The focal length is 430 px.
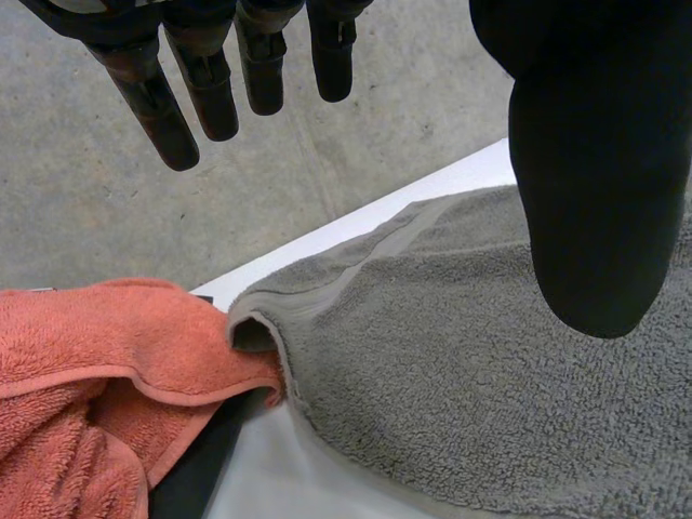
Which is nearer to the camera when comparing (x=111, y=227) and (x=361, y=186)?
(x=111, y=227)

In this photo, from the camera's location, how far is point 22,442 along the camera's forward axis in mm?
194

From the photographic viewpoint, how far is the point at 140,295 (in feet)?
0.985

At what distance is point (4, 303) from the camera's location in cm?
25.7

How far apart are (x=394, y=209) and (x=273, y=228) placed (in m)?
0.184

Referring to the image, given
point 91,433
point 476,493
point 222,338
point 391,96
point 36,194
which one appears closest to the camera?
point 476,493

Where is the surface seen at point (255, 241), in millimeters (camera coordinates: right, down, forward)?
(-137, -32, 636)

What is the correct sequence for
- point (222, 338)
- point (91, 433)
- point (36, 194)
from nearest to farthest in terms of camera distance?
point (91, 433) → point (222, 338) → point (36, 194)

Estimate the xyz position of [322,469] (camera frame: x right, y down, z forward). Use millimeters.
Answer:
(-13, 108, 220)

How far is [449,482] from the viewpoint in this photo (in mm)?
185

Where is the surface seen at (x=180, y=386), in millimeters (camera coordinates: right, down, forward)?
(-98, 72, 248)

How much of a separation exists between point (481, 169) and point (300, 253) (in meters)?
0.308

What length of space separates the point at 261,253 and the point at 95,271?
0.221 metres

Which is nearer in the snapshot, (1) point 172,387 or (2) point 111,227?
(1) point 172,387

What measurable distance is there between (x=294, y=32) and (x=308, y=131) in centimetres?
13.6

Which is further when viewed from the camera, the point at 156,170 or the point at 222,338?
the point at 156,170

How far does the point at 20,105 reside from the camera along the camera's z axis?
487mm

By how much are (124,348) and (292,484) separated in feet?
0.389

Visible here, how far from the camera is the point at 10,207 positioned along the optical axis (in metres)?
0.502

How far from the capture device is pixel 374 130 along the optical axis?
26.91 inches

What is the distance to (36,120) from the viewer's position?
496 mm

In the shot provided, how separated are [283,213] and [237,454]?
0.440 metres

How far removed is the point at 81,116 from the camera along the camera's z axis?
514 mm
